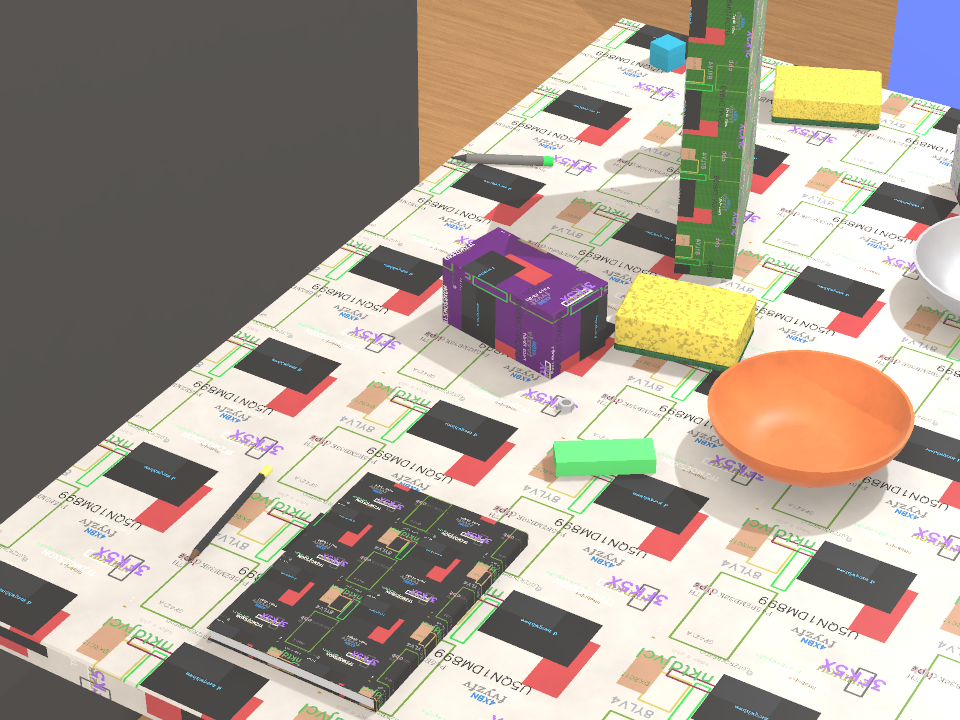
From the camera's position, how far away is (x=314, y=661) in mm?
1742

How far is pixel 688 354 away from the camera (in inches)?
81.74

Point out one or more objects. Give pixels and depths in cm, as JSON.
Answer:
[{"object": "box", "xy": [525, 302], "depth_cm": 204.1}, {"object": "sponge", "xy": [827, 97], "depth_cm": 242.9}]

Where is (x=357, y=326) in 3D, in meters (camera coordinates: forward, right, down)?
(2.132, -0.114, -0.031)

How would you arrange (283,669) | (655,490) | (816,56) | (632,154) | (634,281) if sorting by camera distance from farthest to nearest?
1. (816,56)
2. (632,154)
3. (634,281)
4. (655,490)
5. (283,669)

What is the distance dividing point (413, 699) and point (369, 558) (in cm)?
15.4

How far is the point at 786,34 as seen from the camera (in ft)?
13.902

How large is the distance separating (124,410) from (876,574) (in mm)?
997

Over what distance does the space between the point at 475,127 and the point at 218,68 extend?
1.490m

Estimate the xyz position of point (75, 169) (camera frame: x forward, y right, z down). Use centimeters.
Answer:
(232.0, -41.0, -19.3)

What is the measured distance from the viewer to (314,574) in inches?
71.82

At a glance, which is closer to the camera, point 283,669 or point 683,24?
point 283,669

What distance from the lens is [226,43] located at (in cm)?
248.6

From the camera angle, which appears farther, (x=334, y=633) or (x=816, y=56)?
(x=816, y=56)

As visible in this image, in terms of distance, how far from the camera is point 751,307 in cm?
209.0

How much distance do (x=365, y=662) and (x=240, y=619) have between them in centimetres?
11.0

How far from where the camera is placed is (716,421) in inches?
77.05

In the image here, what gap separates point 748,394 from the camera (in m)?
2.008
